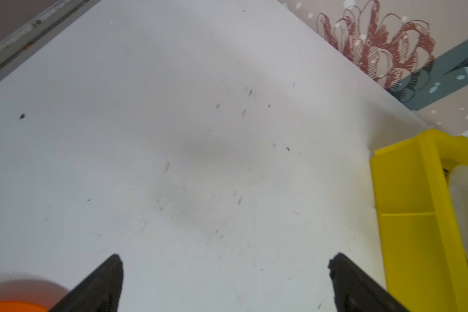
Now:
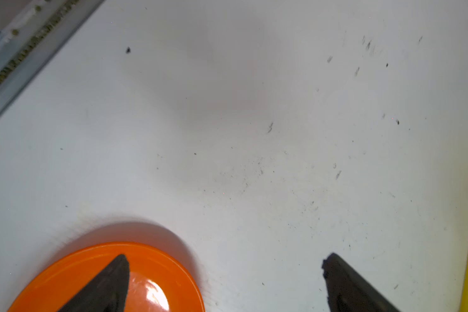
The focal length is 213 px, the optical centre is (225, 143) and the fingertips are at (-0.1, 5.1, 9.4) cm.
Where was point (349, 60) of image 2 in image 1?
[236, 105]
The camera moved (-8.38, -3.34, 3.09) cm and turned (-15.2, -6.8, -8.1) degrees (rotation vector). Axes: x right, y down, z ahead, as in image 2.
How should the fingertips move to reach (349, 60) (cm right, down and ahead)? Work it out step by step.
Match in image 1: (236, 105)
Lens distortion: small
Corrected for the turn = (236, 105) rotated by (15.2, 6.8, 8.1) degrees = (274, 45)
Shift in x = 274 - 349 = -75 px
Pixels from centre = 274 - 225 = 49 px
Depth = (focal length * move right - pixels from centre * move ahead) / shift = (213 * (-8.38) - 49 * 3.09) / (-75) = (-1784.94 - 151.41) / (-75) = -1936.35 / (-75) = 25.8 cm
Right of the camera ~ 15.1 cm
Down from the camera ~ -9.4 cm
From the fingertips = (right, down, depth) - fingertips = (15.1, -9.4, 25.8) - (-0.1, 5.1, 9.4) = (15.2, -14.5, 16.4) cm
Is that point where the fingertips would close? no
